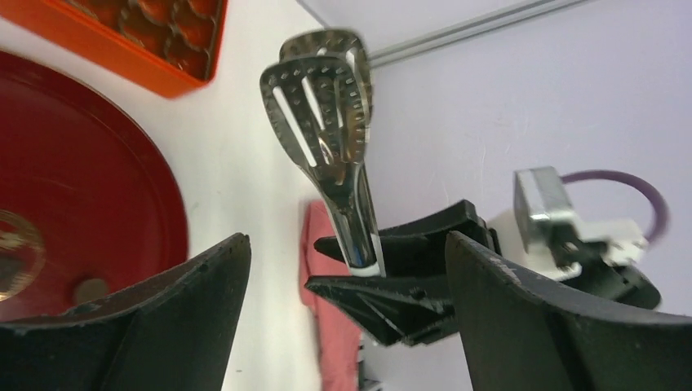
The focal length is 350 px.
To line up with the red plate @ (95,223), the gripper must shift left.
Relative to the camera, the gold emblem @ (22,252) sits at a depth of 270 millimetres.
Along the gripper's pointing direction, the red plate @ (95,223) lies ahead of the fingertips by 103 millimetres.
